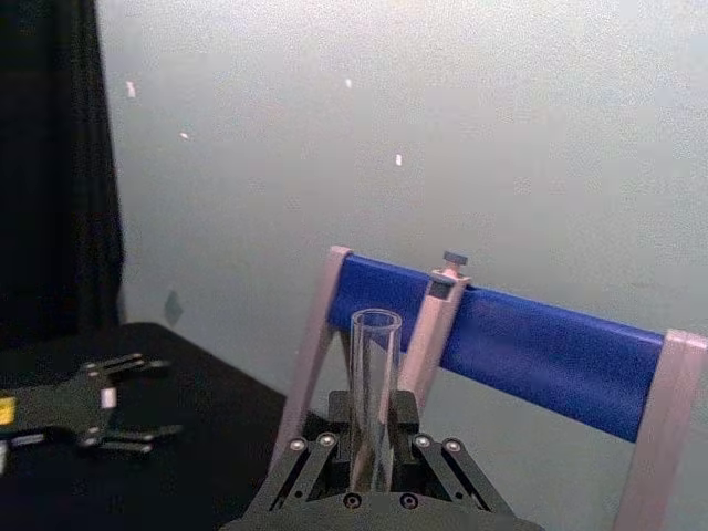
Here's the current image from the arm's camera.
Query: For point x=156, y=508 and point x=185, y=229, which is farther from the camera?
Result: point x=185, y=229
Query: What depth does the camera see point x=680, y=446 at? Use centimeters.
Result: 24.6 cm
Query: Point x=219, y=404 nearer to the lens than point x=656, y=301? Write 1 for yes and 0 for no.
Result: 0
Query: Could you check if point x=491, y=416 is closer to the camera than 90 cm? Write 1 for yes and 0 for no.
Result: 1
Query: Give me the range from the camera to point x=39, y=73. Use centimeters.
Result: 82.7 cm
